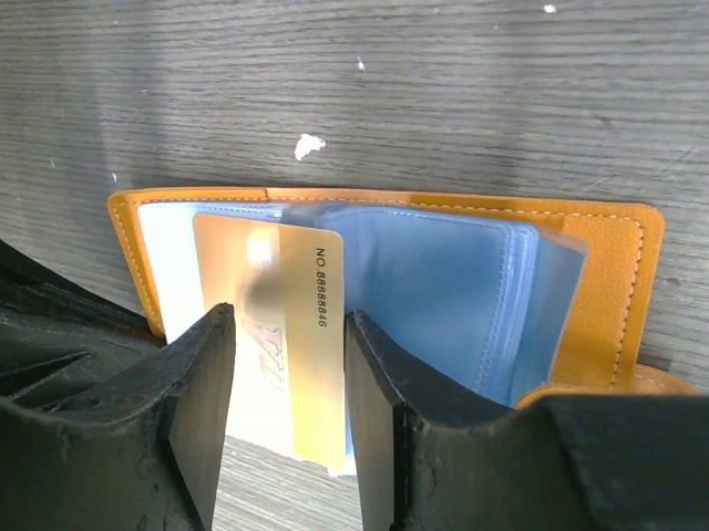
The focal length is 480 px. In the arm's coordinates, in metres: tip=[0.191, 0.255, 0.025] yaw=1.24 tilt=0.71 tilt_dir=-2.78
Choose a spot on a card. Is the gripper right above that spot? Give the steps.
Card: at (269, 264)
Spot straight below the gripper: (288, 320)
Error right in the picture ~ -0.005 m
Error up in the picture ~ 0.018 m
Picture right, in the arm's axes = (cos(yaw), sin(yaw)) = (cos(1.24), sin(1.24)) = (0.325, 0.946)
Picture up, in the arm's axes = (-sin(yaw), cos(yaw)) = (-0.946, 0.325)
Move = error right * picture right + error up * picture up = -0.005 * (0.325, 0.946) + 0.018 * (-0.946, 0.325) = (-0.019, 0.001) m
Target = tip + move = (0.191, 0.255) + (-0.019, 0.001) = (0.172, 0.256) m
Length of the move = sqrt((-0.019)**2 + 0.001**2) = 0.019 m
Lined up (within 0.02 m)? 0.019 < 0.02, so yes
